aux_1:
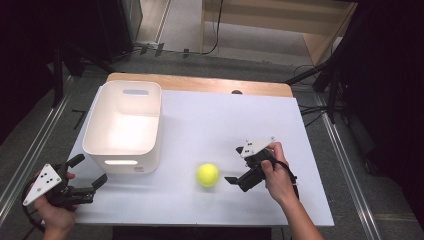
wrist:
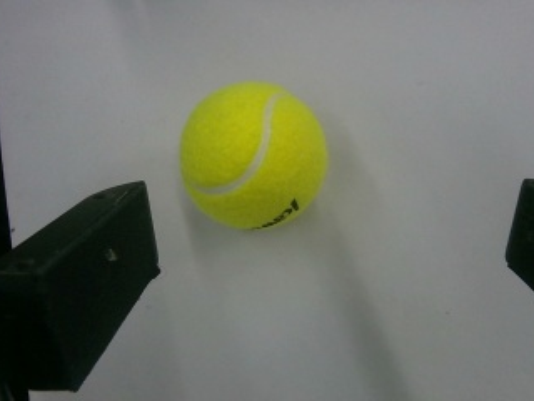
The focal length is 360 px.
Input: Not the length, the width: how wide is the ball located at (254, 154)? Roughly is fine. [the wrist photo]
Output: Around 6 cm.
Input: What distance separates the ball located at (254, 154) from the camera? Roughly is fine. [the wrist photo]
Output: Around 14 cm.
